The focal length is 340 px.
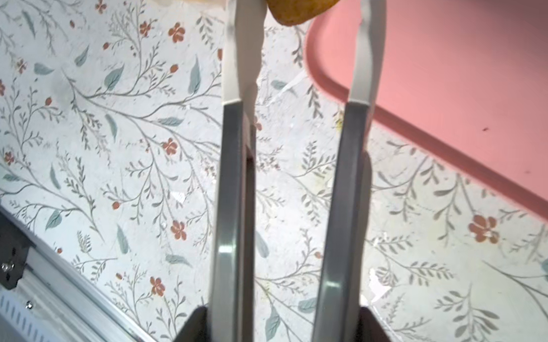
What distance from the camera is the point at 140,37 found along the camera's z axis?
305 millimetres

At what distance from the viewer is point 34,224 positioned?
0.405 meters

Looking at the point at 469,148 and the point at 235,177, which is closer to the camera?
the point at 235,177

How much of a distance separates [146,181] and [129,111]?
2.57 inches

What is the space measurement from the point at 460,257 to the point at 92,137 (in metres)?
0.344

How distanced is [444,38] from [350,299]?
194 millimetres

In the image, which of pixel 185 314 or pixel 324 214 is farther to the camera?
pixel 185 314

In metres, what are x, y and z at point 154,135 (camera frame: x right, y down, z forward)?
(-0.112, -0.033, 0.317)

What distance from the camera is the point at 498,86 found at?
201 mm

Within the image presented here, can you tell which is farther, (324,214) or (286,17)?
(324,214)

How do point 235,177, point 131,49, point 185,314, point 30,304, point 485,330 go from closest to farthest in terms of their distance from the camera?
point 235,177 < point 485,330 < point 131,49 < point 185,314 < point 30,304

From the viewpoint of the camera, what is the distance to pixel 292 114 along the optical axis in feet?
0.855

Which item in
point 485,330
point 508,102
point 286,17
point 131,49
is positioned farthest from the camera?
point 131,49

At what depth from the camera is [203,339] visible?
76 millimetres

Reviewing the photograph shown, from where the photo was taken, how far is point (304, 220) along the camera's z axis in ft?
0.893

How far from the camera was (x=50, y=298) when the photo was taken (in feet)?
1.363

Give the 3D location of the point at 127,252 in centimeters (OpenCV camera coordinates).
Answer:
(-14.8, 7.5, 35.3)

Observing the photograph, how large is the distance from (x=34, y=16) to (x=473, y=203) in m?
0.446

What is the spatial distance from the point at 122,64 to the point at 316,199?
0.218 metres

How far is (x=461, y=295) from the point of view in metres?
0.235

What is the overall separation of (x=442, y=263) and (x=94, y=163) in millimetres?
329

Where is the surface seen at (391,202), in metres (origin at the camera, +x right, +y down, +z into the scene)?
(0.085, 0.021, 0.242)

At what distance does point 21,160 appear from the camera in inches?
15.61
